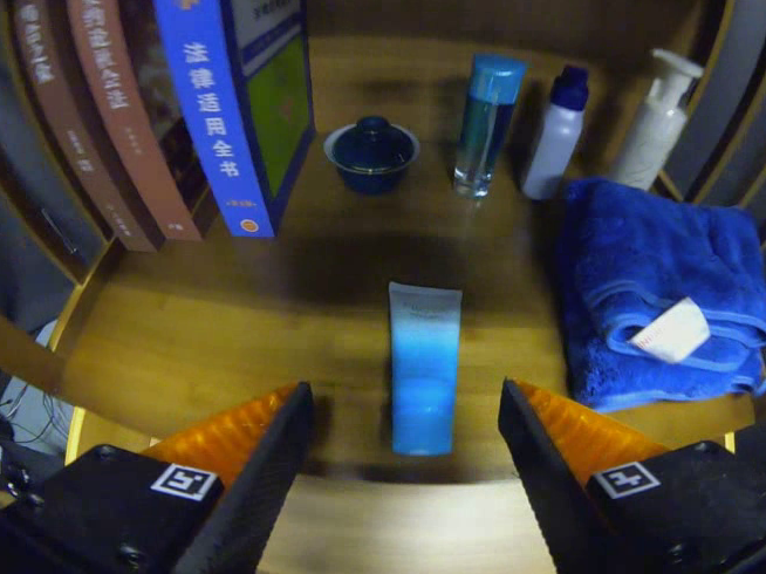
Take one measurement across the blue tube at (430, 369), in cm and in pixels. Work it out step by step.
Real size ≈ 3.6 cm
Opposite edges: (390, 368), (457, 371)
Apparent size = √((457 − 390)² + (371 − 368)²) = 67 px
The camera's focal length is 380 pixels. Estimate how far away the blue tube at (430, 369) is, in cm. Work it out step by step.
Distance = focal length × real size / apparent size = 380 × 3.6 / 67 = 20.4 cm
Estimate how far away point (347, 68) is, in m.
0.312
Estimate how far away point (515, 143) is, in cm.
38.3
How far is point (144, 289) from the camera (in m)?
0.237
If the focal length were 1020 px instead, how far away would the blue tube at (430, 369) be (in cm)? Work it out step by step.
Distance = focal length × real size / apparent size = 1020 × 3.6 / 67 = 54.8 cm
